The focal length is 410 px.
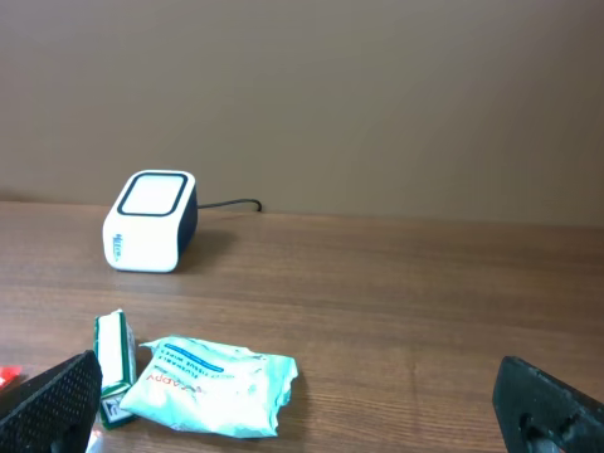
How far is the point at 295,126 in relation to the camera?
58.0 centimetres

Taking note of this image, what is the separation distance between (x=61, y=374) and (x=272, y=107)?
0.529m

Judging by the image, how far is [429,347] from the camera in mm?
370

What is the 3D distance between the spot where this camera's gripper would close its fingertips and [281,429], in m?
0.227

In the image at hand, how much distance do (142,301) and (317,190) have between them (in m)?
0.302

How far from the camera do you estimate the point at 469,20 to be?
0.500 meters

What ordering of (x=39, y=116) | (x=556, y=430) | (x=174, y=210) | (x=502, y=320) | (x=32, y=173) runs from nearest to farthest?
(x=556, y=430) < (x=502, y=320) < (x=174, y=210) < (x=39, y=116) < (x=32, y=173)

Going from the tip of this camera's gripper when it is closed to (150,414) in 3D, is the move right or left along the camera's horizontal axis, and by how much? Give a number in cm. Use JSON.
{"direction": "left", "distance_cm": 10.1}

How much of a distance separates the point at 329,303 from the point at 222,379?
163 millimetres

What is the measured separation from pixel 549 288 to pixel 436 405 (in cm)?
23.6

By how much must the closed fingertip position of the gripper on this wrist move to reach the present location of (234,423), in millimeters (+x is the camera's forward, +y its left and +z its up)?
(174, 44, -96)

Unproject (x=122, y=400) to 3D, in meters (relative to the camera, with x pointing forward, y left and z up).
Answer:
(0.273, 0.121, -0.118)

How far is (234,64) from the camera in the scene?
55.0cm

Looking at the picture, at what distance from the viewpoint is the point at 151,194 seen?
500 millimetres

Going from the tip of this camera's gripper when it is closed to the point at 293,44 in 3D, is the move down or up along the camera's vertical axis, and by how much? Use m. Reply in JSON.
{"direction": "up", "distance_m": 0.272}

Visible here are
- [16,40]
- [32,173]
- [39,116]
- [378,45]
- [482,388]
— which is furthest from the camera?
[32,173]

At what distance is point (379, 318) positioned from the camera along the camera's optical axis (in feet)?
1.334

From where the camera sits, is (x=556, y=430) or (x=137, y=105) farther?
(x=137, y=105)

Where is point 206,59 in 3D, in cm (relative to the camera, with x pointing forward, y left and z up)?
(55.0, 12.9, 22.6)

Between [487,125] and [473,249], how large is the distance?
0.562ft

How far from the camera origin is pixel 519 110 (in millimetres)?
541

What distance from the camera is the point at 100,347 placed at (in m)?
0.318

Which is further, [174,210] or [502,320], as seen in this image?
[174,210]

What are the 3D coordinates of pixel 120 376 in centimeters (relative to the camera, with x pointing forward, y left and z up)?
(28.9, 13.0, -10.7)

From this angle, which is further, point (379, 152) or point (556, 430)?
point (379, 152)

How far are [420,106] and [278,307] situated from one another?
1.095ft

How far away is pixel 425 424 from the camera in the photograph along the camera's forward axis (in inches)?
11.68
